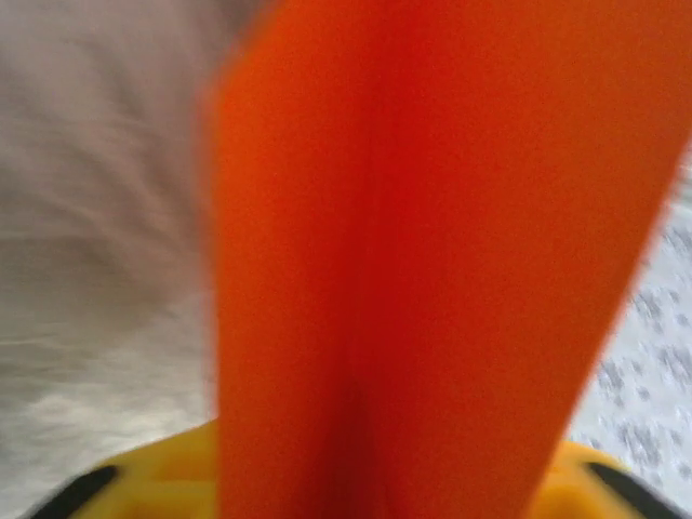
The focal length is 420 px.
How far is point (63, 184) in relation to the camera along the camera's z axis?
0.07 m

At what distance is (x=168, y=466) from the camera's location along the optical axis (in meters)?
0.07

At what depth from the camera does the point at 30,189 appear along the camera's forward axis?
0.06 metres

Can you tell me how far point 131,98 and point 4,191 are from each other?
2.3cm

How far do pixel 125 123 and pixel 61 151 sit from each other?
0.01 meters

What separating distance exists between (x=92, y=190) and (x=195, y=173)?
0.02m

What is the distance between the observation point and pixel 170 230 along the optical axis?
0.08 m

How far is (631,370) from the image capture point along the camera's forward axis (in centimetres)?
53.8

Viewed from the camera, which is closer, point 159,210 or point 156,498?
point 156,498

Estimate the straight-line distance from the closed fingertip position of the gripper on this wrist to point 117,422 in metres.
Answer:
0.05

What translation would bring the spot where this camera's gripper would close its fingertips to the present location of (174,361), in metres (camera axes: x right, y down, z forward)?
(-0.042, -0.011, 0.007)

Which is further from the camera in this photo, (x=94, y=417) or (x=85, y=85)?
(x=94, y=417)

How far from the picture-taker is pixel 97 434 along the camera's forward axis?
0.09m

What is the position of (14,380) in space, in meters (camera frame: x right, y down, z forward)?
(-0.058, 0.021, 0.073)

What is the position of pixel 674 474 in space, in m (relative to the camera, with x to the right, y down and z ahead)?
(0.370, 0.243, 0.475)

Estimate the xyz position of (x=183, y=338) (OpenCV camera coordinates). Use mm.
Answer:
(-39, 19, 99)

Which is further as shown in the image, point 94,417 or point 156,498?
point 94,417

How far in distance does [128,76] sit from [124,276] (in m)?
0.04

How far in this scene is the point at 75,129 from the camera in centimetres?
6.4

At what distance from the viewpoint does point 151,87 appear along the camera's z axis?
6.9 cm

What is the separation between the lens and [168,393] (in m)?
0.10

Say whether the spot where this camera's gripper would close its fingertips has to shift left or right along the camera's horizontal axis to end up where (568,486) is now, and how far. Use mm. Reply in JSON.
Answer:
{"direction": "right", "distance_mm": 29}
